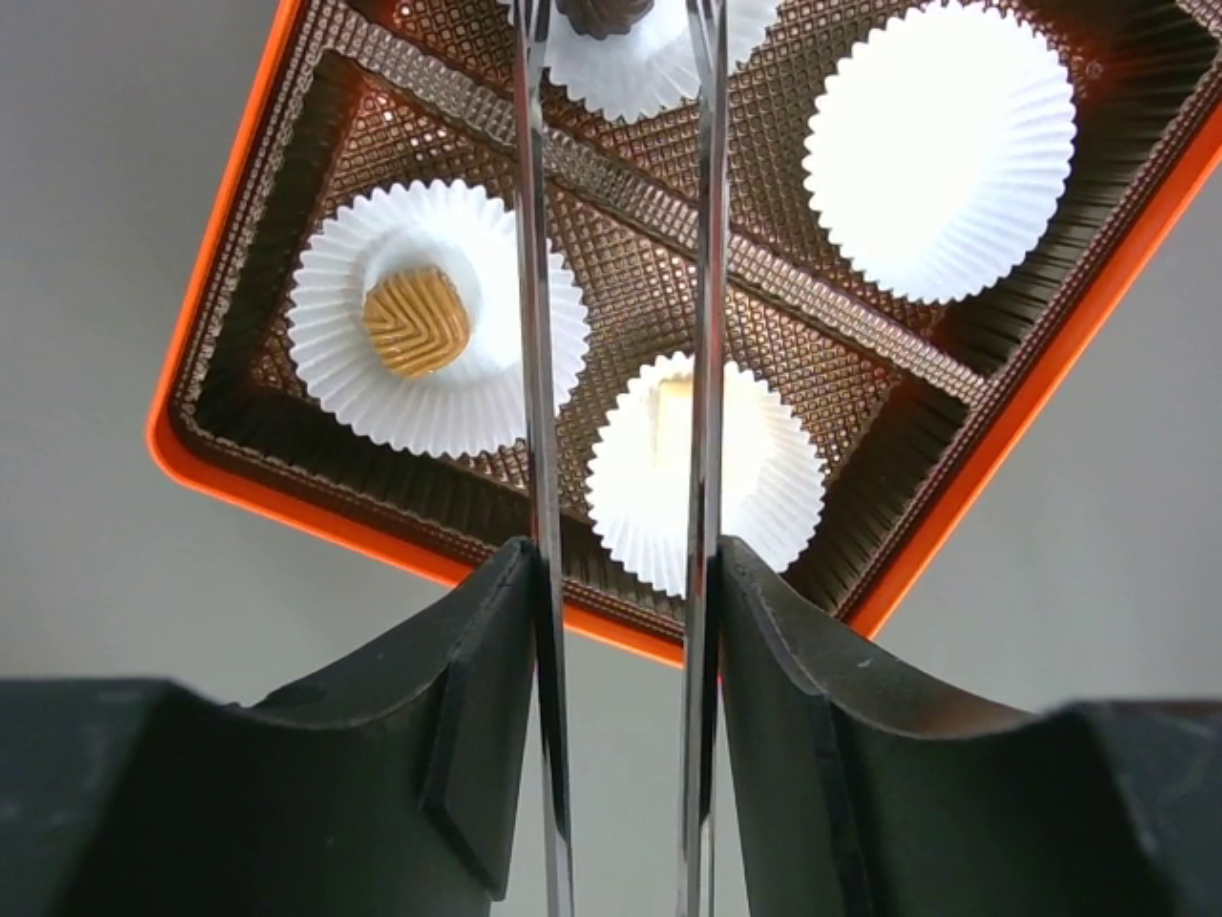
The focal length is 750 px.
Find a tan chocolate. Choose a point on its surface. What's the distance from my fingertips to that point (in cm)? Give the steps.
Where the fingertips would meet: pixel (625, 556), depth ≈ 14.9 cm
Tan chocolate: pixel (417, 323), depth ≈ 20.6 cm
Ahead = object depth - fingertip depth = 20.6 - 14.9 = 5.7 cm
Right of the fingertips ≈ -5.7 cm
Down from the fingertips ≈ -5.7 cm
Straight-line distance = sqrt(ahead^2 + right^2 + down^2) = sqrt(5.7^2 + (-5.7)^2 + (-5.7)^2) = 9.9 cm
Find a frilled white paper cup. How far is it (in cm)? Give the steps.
Location: (464, 409)
Opposite edges: (398, 187), (410, 452)
Apparent size = sqrt((410 - 398)^2 + (452 - 187)^2) = 265 px
Actual size ≈ 6.8 cm
Depth = focal length * actual size / apparent size = 750 * 6.8 / 265 = 19.2 cm
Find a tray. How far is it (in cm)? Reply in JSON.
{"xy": [892, 444], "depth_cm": 23.3}
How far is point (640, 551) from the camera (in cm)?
22.3
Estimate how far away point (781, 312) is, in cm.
22.3
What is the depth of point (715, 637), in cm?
12.9
